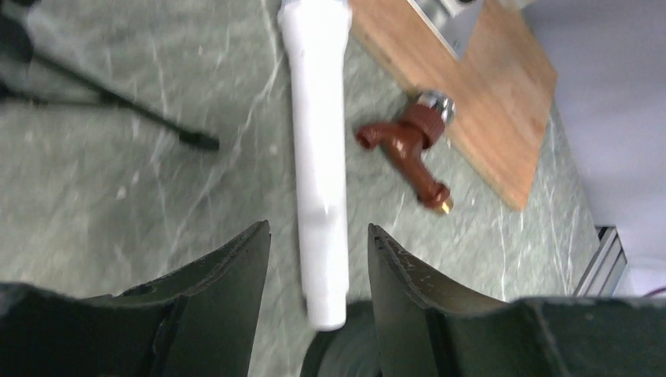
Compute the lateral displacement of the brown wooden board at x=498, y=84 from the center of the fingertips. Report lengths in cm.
right 18.7
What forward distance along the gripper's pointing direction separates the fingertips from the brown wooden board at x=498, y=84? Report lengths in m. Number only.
0.247
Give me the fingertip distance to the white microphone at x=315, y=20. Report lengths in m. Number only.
0.135
